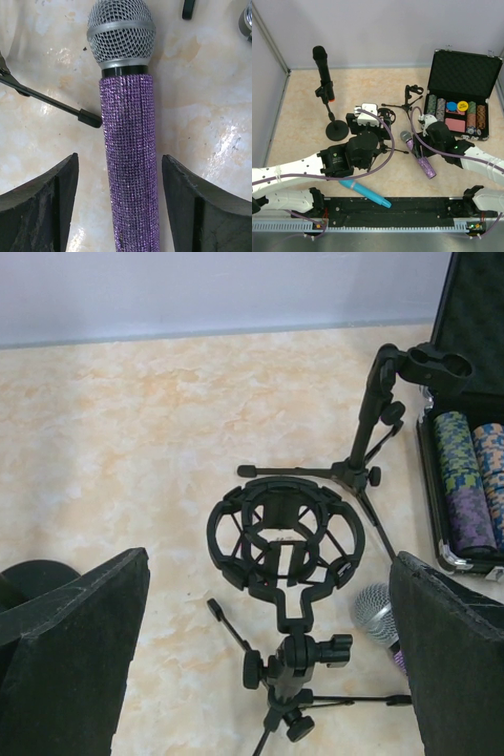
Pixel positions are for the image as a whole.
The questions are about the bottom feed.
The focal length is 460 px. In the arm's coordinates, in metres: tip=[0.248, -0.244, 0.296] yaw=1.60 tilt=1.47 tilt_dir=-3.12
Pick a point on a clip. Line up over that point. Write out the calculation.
Clip: at (430, 361)
Going straight down, the gripper lands at: (252, 668)
Gap right in the image ~ 0.130 m
Gap up in the image ~ 0.217 m
Image right, in the arm's axes = (cos(yaw), sin(yaw)) = (cos(1.60), sin(1.60)) = (-0.029, 1.000)
Image up, in the arm's axes = (-sin(yaw), cos(yaw)) = (-1.000, -0.029)
Move = gap right * image right + gap up * image up = 0.130 * (-0.029, 1.000) + 0.217 * (-1.000, -0.029) = (-0.221, 0.124) m
Goal = tip + move = (0.248, -0.244) + (-0.221, 0.124) = (0.027, -0.120) m
Length of the move = sqrt((-0.221)**2 + 0.124**2) = 0.253 m
Already lined up (within 0.02 m)? 0.253 >= 0.02, so no
